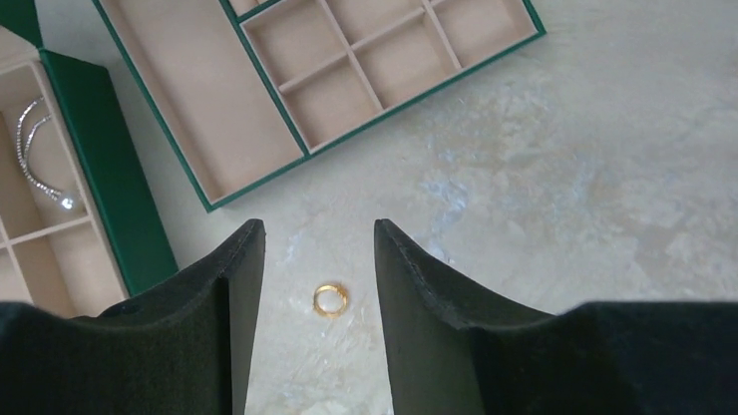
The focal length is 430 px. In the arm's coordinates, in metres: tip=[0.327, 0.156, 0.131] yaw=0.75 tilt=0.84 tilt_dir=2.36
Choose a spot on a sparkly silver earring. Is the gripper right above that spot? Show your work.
Sparkly silver earring: at (67, 200)
Spot straight below the gripper: (329, 195)
Error right in the image ≈ -0.165 m
Error up in the image ≈ -0.003 m
Image right, in the arm's axes = (cos(yaw), sin(yaw)) = (cos(0.75), sin(0.75)) = (0.732, 0.682)
Image up, in the arm's axes = (-sin(yaw), cos(yaw)) = (-0.682, 0.732)
Move = error right × image right + error up × image up = -0.165 × (0.732, 0.682) + (-0.003) × (-0.682, 0.732) = (-0.119, -0.115) m
New position = tip + move = (0.327, 0.156) + (-0.119, -0.115) = (0.208, 0.041) m
Length of the move = √((-0.119)² + (-0.115)²) = 0.165 m
Lined up (within 0.02 m)? 0.165 ≥ 0.02, so no
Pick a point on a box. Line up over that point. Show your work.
Box: at (289, 35)
Spot straight below the gripper: (329, 195)
Error right in the image ≈ -0.025 m
Error up in the image ≈ 0.097 m
Image right, in the arm's axes = (cos(yaw), sin(yaw)) = (cos(0.75), sin(0.75)) = (0.732, 0.682)
Image up, in the arm's axes = (-sin(yaw), cos(yaw)) = (-0.682, 0.732)
Move = error right × image right + error up × image up = -0.025 × (0.732, 0.682) + 0.097 × (-0.682, 0.732) = (-0.084, 0.054) m
New position = tip + move = (0.327, 0.156) + (-0.084, 0.054) = (0.243, 0.210) m
Length of the move = √((-0.084)² + 0.054²) = 0.100 m
Lined up already (within 0.02 m)? 0.100 ≥ 0.02, so no
